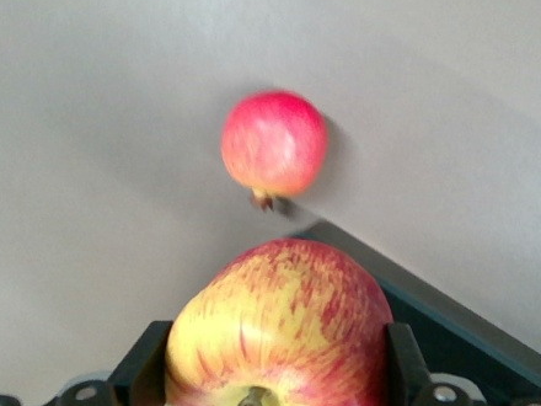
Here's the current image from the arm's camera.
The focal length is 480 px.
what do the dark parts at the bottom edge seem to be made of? black plastic, probably
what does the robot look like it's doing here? It looks like it's grasping a piece of fruit between its jaws.
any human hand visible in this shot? No, there's no human hand in view.
From where this photo was taken, how far away is the small red-and-yellow streaked apple near column 277, row 363? [centimeters] No need to be exact. Just the number. 12
How far off is the surface at column 496, row 167 from whoever took this picture? [centimeters] No need to be exact. Just the number. 35
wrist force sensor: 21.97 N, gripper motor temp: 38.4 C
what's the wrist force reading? The wrist force sensor reads 21.97 N.
